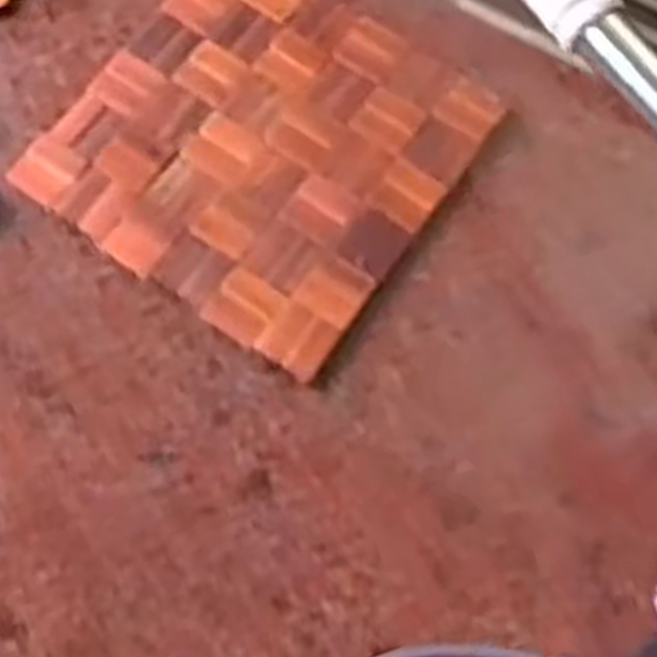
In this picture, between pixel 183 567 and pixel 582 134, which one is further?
pixel 582 134

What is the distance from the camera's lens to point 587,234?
0.573 metres

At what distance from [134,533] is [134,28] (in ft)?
0.806

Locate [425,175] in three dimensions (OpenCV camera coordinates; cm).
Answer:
(4.5, -7.1, 57.4)

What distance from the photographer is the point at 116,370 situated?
0.544 m

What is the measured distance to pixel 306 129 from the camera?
0.578m

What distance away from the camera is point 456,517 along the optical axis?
1.732 feet

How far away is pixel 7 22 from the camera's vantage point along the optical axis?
598mm

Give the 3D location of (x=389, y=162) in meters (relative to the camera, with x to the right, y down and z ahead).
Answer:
(0.029, -0.077, 0.574)

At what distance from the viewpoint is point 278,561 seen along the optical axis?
521 millimetres

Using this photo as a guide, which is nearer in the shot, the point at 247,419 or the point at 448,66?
the point at 247,419

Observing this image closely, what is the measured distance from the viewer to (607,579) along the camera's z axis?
52.5 cm

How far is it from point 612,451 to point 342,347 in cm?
12.3

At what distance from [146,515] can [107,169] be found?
0.160 meters

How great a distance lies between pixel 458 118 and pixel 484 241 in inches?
2.41

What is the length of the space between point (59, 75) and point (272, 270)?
0.148 m

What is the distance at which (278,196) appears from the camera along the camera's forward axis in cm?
56.4

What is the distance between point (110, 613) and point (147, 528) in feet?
0.119

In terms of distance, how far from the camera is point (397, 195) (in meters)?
0.569

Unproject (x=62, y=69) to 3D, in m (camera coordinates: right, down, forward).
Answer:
(-0.130, -0.127, 0.592)
